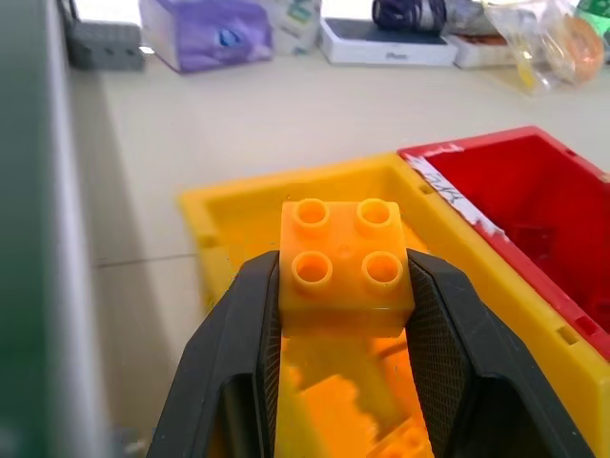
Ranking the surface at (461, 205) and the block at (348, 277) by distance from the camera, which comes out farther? The surface at (461, 205)
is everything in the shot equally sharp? no, the middle of the foreground is fairly sharp while the background and the left edge are blurry.
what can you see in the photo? gripper, toy bricks, yellow bin, red bin, purple pack, white boxes, plastic bag
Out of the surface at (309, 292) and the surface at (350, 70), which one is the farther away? The surface at (350, 70)
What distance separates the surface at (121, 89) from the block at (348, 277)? 372mm
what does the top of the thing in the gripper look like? it has four round, hollow studs arranged two by two.
